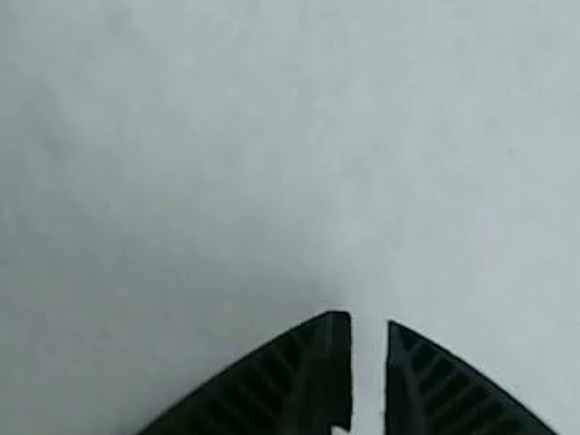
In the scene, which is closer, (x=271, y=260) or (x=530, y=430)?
(x=530, y=430)

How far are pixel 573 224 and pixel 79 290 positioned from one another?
0.287 feet

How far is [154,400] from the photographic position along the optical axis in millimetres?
141

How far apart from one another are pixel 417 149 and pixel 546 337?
4.1 centimetres

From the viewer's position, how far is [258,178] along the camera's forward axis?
0.475ft

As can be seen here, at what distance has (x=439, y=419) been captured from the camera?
106 mm

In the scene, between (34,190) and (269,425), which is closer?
(269,425)

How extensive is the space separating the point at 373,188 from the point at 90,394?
5.9cm

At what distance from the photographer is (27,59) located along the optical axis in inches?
5.81

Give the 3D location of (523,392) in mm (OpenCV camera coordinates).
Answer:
(41, 31, 140)

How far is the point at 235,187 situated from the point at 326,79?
1.00 inches

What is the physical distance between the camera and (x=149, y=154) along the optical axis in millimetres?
145

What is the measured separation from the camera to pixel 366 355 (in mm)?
141

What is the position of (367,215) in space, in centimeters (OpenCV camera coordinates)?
(1.4, 0.0, 14.4)

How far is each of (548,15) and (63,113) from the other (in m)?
0.09

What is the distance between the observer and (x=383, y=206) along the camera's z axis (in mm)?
144

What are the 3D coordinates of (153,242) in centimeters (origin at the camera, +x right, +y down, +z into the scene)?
(-2.3, 0.4, 14.3)

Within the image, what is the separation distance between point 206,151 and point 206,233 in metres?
0.01

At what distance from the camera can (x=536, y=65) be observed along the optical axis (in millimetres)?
147

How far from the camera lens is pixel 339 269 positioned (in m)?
0.14

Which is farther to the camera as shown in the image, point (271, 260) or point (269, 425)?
point (271, 260)
